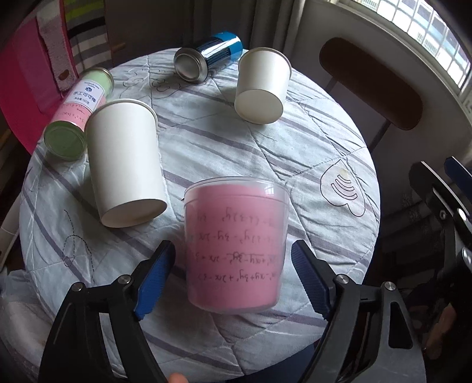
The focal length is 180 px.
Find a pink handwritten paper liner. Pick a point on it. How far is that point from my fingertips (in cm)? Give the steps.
Where the fingertips would meet: at (231, 241), depth ~ 13.1 cm
Pink handwritten paper liner: at (236, 247), depth ~ 8.3 cm
Forward = object depth - fingertip depth = 8.3 - 13.1 = -4.8 cm
Right of the fingertips ~ 0.2 cm
Down from the fingertips ~ -1.0 cm
Distance = sqrt(forward**2 + right**2 + down**2) = sqrt((-4.8)**2 + 0.2**2 + (-1.0)**2) = 4.9 cm
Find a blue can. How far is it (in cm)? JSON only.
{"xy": [209, 57], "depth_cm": 19.6}
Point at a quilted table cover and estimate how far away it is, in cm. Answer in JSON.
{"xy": [295, 153], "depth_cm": 17.8}
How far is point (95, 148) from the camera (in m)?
0.10
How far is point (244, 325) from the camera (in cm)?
10.7
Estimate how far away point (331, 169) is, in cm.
17.5
